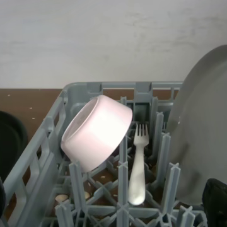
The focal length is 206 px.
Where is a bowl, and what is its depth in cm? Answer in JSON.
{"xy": [94, 132], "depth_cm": 25.3}
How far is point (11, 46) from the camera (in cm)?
60.9
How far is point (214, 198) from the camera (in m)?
0.086
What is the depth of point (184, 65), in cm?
57.5
